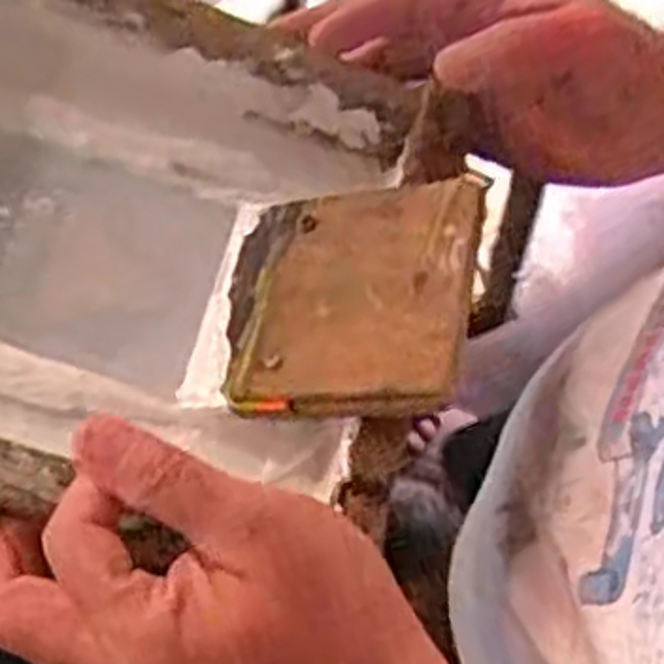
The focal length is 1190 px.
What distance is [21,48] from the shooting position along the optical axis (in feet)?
1.754

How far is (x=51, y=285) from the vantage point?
50.2 cm

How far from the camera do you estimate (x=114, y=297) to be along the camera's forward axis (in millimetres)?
506

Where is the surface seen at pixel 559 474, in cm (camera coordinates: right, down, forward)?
(9.0, 5.6, 46.6)

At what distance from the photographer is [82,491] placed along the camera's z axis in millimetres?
383

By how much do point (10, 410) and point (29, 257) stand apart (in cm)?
7.1

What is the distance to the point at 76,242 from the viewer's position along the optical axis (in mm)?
515

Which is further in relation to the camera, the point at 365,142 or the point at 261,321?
the point at 365,142

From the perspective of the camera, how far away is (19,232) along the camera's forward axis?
51.0cm

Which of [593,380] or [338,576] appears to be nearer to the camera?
[338,576]

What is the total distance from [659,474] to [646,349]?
0.230 feet

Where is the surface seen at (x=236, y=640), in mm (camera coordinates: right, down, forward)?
(-30, 98, 371)

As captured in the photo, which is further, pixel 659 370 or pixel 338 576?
pixel 659 370

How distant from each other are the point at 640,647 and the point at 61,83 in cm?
34.5

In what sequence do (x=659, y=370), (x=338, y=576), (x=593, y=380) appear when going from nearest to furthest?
(x=338, y=576) < (x=659, y=370) < (x=593, y=380)

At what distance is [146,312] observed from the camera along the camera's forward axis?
0.506m

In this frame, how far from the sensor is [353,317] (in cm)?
47.0

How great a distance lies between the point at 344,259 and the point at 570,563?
0.151 meters

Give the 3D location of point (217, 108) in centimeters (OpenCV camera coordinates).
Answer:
(-5.2, -10.1, 54.9)

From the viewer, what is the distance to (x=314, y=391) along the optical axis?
1.497 ft

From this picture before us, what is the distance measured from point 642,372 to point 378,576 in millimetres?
131

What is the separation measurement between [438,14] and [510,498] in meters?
0.207

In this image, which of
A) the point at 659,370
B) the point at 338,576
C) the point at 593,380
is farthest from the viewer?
the point at 593,380
